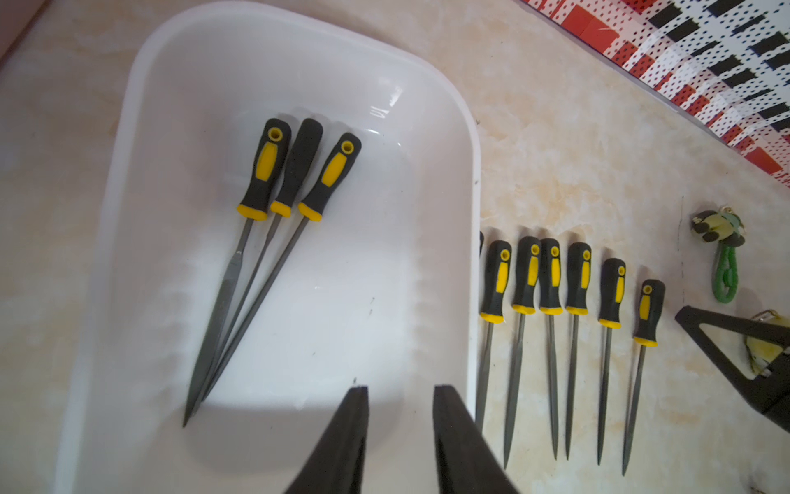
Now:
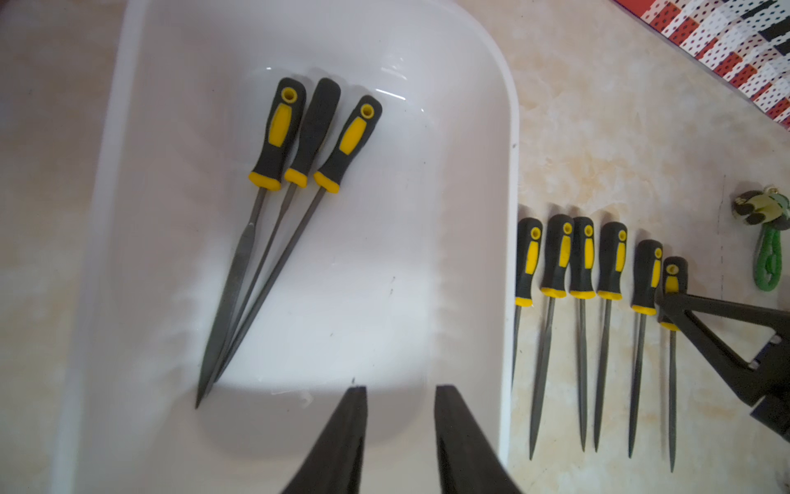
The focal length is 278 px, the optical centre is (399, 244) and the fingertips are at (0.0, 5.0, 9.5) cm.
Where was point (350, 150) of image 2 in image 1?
[332, 183]
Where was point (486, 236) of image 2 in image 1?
[454, 261]
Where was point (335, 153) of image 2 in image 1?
[317, 185]
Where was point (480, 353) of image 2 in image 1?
[449, 369]
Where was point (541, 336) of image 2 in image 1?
[513, 350]
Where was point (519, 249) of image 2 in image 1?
[488, 270]
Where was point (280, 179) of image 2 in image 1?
[266, 210]
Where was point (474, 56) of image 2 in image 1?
[439, 102]
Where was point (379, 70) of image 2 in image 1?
[359, 109]
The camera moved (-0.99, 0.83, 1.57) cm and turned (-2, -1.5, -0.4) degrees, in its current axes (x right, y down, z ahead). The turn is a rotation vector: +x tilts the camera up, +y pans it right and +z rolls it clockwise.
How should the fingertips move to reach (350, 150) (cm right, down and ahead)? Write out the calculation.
In image 1: (332, 183)
Lens distortion: small, but non-square pixels can throw off triangulation
Estimated depth ≈ 16.6 cm
Right of the camera ≈ -2.9 cm
Down from the camera ≈ -5.2 cm
Offset = (right, down, depth) − fingertips = (-2.9, -5.2, 16.6) − (0.0, 5.0, 9.5) = (-2.9, -10.2, 7.1) cm
Would closing now pinch that exact spot? no
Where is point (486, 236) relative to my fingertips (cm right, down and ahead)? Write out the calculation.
In image 1: (454, 261)
Lens distortion: small
With the camera's turn undone = (454, 261) rotated by (2, 1.5, 0.4) degrees = (461, 252)
Disparity in x = 461 − 486 = -25 px
Pixels from centre = 461 − 399 = 62 px
Depth = (focal length × move right − pixels from centre × move ahead) / disparity = (278 × (-0.99) − 62 × 1.57) / (-25) = (-275.22 − 97.34) / (-25) = -372.56 / (-25) = 14.9 cm
Right of the camera = (x − centre x) × depth / focal length = (486 − 399) × 14.9 / 278 = 4.7 cm
Down from the camera = (y − centre y) × depth / focal length = (236 − 244) × 14.9 / 278 = -0.4 cm
Offset = (right, down, depth) − fingertips = (4.7, -0.4, 14.9) − (0.0, 5.0, 9.5) = (4.7, -5.4, 5.4) cm
Would closing now pinch that exact spot? no
